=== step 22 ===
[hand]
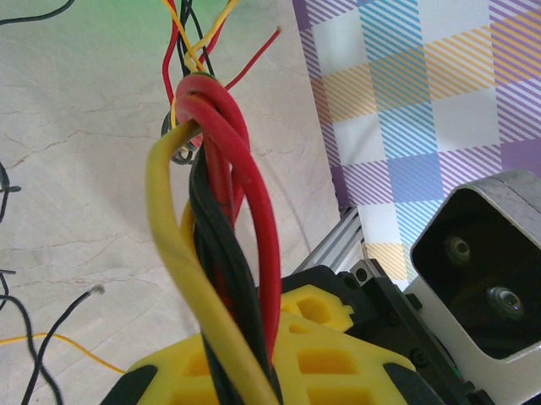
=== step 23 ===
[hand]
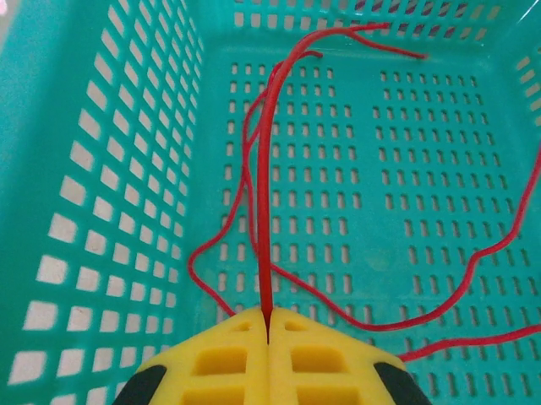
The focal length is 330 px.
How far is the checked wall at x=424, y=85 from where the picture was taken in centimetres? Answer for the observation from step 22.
53.6
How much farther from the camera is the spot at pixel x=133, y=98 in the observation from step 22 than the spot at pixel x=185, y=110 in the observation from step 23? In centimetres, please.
11.1
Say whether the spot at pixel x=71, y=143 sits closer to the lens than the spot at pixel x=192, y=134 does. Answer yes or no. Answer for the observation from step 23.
yes
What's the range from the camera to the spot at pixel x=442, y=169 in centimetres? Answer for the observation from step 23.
19.3
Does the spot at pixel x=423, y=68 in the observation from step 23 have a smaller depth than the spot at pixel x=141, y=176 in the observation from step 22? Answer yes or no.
yes
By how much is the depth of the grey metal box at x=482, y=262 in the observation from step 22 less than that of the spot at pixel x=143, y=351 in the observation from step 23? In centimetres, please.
2.2
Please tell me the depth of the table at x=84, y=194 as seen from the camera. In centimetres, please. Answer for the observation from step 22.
24.5
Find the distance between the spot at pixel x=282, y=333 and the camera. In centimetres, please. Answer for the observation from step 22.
7.5
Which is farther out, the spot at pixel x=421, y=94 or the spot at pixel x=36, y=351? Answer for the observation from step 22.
spot at pixel x=421, y=94
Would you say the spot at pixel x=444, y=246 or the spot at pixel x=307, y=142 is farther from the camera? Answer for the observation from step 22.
spot at pixel x=307, y=142
